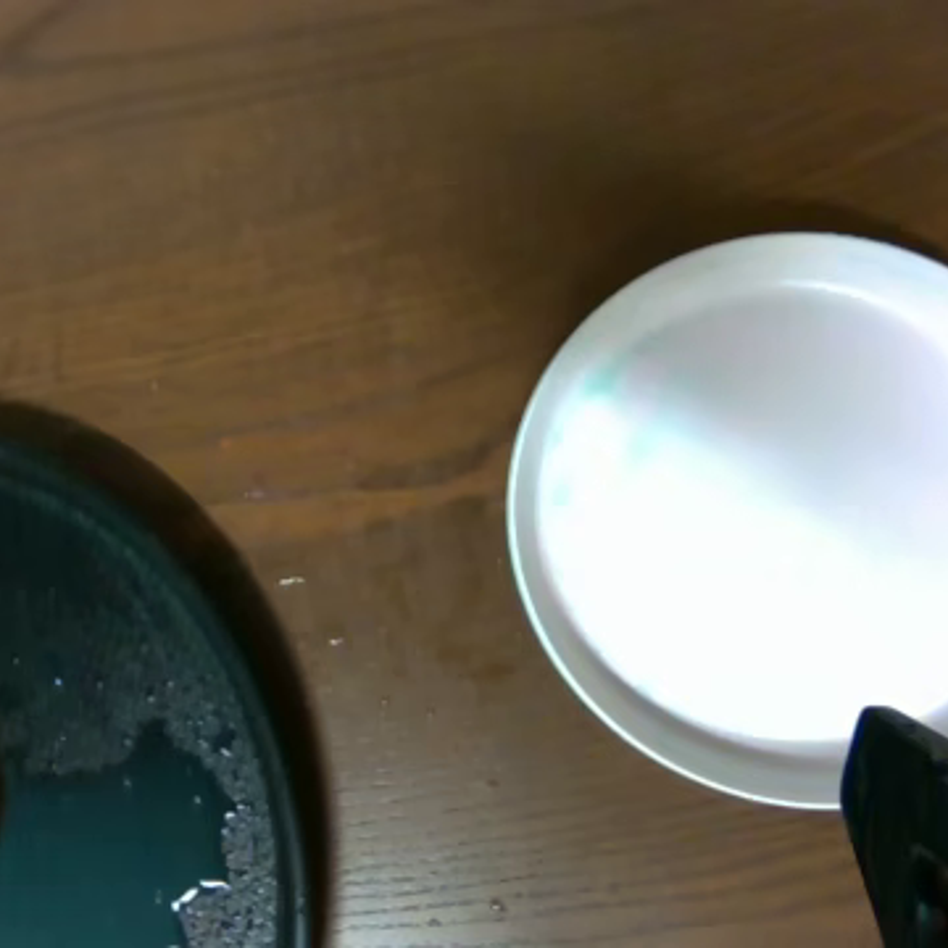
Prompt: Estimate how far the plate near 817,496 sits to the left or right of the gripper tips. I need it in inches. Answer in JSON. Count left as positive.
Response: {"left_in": -5.6}

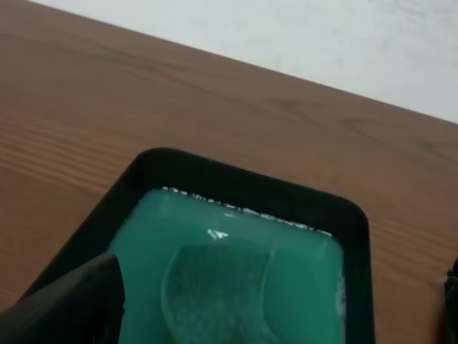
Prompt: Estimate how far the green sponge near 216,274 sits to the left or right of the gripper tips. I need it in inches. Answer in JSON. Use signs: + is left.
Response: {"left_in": 1.8}

